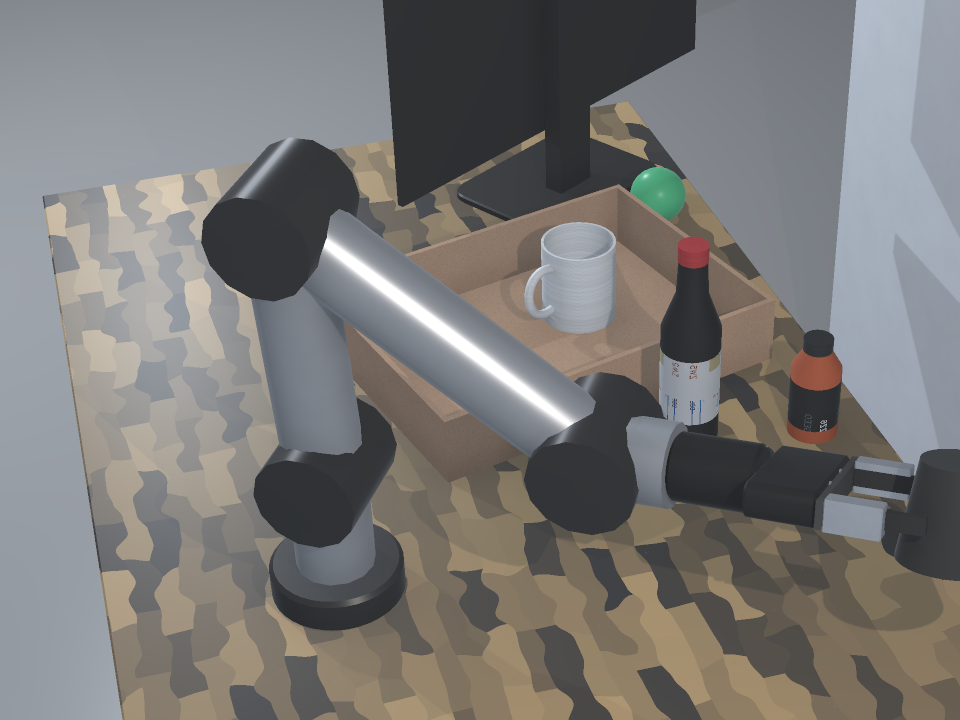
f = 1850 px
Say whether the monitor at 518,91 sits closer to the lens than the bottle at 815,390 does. no
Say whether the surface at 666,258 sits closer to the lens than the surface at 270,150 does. no
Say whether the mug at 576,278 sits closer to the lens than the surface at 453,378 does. no
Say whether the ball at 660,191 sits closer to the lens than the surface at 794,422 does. no
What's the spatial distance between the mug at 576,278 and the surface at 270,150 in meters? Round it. 0.6 metres
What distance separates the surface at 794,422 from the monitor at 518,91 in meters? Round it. 0.6 metres
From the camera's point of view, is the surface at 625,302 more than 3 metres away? no
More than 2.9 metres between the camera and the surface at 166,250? no
